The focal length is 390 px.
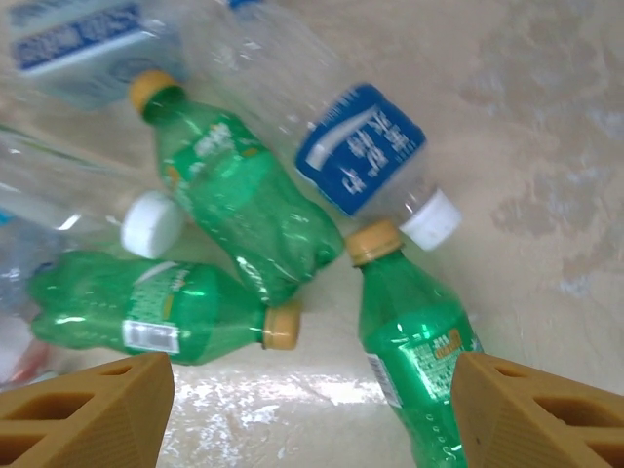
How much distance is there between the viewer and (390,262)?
0.687ft

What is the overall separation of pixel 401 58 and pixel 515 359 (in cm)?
20.5

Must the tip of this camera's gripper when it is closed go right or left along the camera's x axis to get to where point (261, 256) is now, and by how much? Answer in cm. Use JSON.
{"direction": "left", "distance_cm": 2.6}

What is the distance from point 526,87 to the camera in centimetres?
23.5

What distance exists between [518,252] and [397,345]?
10.8 centimetres

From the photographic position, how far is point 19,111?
27.9 centimetres

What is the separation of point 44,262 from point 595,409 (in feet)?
0.93

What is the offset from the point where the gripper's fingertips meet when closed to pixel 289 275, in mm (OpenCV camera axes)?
(-11, -11, 106)

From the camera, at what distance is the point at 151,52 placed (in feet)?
0.72

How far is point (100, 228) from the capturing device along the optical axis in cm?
22.0

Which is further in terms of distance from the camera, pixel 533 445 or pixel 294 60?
pixel 294 60

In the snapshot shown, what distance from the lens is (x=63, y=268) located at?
232 mm

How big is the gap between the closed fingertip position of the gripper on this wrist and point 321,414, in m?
0.19

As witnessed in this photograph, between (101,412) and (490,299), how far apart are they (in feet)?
0.77

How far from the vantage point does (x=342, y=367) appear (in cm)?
25.6

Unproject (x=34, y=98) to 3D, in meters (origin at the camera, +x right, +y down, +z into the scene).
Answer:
(-0.200, -0.096, 0.277)

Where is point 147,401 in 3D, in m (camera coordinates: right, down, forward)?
(-0.035, 0.036, 0.082)

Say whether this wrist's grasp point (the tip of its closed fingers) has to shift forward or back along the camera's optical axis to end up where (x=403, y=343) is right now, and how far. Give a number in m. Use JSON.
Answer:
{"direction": "forward", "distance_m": 0.099}

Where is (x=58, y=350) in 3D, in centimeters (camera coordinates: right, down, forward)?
(-18.7, 8.8, 28.3)

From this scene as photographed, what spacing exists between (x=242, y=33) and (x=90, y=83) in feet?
0.34

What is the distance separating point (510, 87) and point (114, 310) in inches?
10.63

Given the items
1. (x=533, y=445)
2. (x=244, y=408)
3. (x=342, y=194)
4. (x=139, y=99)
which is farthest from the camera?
(x=244, y=408)

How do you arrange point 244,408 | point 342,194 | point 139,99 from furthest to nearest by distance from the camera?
point 244,408 > point 139,99 > point 342,194

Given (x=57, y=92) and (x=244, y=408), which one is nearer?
(x=57, y=92)

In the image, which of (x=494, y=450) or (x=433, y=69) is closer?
(x=494, y=450)

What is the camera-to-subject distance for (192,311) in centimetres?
20.8

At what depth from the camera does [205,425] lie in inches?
10.66
